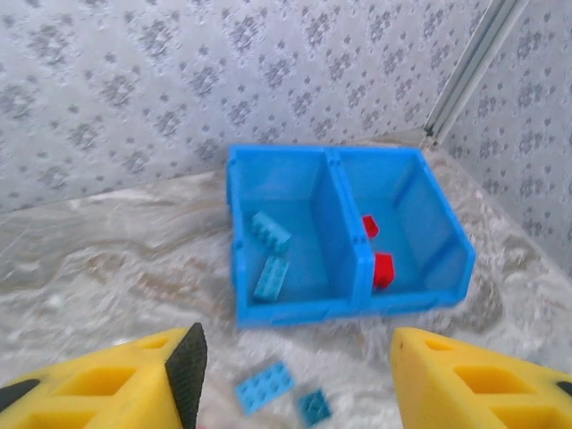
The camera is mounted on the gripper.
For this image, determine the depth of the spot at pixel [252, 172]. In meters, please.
0.535 metres

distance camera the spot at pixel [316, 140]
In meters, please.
0.710 metres

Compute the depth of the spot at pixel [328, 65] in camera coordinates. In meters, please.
0.578 metres

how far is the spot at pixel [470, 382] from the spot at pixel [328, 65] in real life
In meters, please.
0.582 metres

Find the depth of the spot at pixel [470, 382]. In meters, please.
0.069 metres

